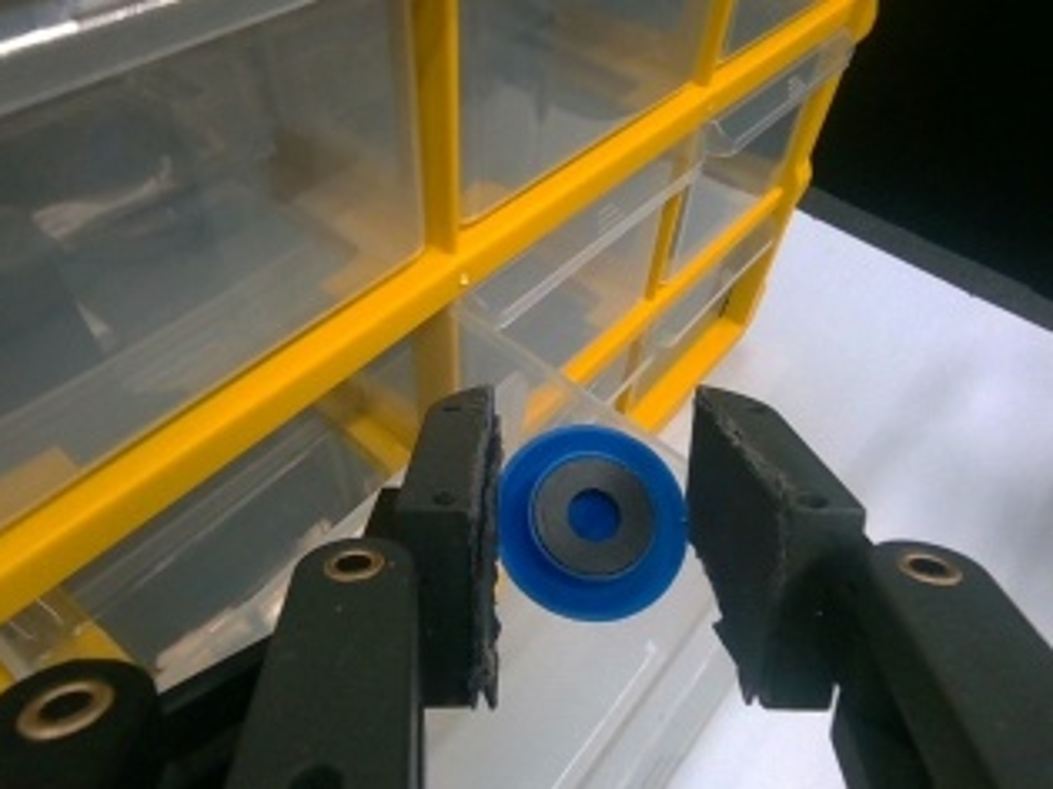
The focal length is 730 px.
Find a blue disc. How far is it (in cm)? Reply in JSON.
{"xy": [593, 570], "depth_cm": 8.7}
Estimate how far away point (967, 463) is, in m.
0.422
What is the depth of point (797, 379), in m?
0.456
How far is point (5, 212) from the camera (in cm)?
9.7
